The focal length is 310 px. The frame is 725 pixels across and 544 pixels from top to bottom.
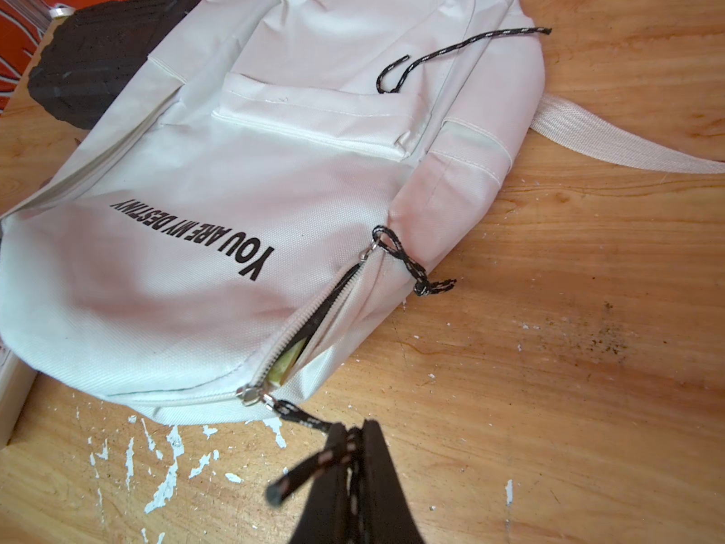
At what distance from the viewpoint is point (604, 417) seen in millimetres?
190

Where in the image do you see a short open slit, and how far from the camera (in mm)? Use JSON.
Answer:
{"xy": [321, 311], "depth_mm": 136}

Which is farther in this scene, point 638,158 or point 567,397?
point 638,158

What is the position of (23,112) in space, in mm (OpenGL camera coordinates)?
(-572, 253, -492)

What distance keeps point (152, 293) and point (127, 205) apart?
10.6 cm

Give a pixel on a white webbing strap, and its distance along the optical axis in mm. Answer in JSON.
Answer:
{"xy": [613, 141], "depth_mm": 231}

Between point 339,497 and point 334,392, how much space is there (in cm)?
17.5

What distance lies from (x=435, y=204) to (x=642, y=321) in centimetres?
14.9

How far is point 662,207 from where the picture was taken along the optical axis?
21.2 centimetres

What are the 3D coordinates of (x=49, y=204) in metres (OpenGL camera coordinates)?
(-0.241, 0.049, -0.227)

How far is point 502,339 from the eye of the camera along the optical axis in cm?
21.5

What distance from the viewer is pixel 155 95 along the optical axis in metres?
0.281

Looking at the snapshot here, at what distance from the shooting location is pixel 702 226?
0.203 meters

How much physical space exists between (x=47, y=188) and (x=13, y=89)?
0.597 m

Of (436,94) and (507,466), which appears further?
(436,94)

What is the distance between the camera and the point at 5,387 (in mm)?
291

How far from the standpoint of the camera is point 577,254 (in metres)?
0.218

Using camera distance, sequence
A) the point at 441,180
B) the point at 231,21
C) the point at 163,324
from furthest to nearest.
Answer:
the point at 231,21 > the point at 441,180 > the point at 163,324

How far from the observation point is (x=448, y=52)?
0.819 feet
